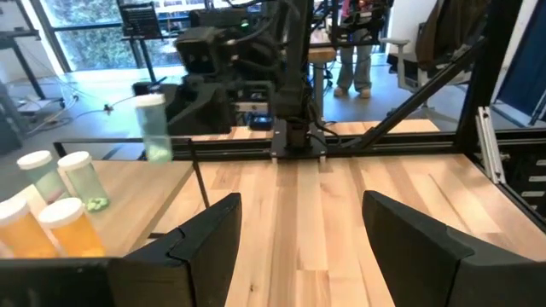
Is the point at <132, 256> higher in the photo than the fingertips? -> no
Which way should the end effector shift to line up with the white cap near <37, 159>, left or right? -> left
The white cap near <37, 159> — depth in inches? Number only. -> 11.1
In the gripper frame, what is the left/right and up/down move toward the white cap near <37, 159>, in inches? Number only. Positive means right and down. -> (-10.1, 1.7)
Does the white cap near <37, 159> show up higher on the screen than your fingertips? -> yes
